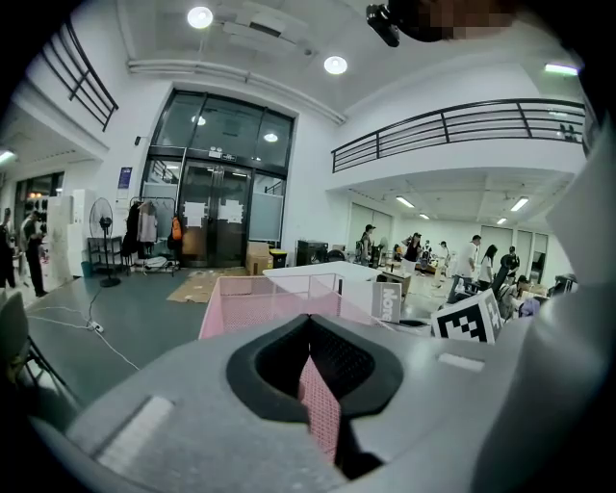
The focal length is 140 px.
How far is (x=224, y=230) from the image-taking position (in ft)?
9.874

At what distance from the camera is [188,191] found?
2.462m

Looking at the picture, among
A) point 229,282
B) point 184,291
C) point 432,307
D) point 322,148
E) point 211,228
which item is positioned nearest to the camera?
point 229,282

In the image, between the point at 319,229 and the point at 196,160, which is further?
the point at 319,229

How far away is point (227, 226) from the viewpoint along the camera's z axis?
9.940 feet

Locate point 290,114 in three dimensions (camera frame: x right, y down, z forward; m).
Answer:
(-0.453, -3.667, 3.193)

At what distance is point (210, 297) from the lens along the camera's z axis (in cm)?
176.5

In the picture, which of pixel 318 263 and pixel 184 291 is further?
pixel 318 263

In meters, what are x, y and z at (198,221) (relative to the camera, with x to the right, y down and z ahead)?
(-2.318, -0.518, 2.686)

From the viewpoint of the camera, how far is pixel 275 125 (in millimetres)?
3188

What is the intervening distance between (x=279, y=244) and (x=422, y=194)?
412.0 cm

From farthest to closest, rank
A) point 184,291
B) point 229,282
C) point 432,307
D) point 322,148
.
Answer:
1. point 322,148
2. point 432,307
3. point 184,291
4. point 229,282

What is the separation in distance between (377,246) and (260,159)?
479.3 cm

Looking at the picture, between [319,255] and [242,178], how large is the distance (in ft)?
8.382

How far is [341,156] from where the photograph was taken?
3667 millimetres

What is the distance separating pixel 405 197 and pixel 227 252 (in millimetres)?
5099

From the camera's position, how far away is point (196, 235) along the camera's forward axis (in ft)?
8.850

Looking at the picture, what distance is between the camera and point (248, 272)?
298.4 centimetres

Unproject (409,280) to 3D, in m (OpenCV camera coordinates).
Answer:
(1.881, 0.636, 2.292)

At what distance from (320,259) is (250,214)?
1992 millimetres

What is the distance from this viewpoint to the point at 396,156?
7.225 feet

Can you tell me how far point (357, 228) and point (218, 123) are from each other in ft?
16.756
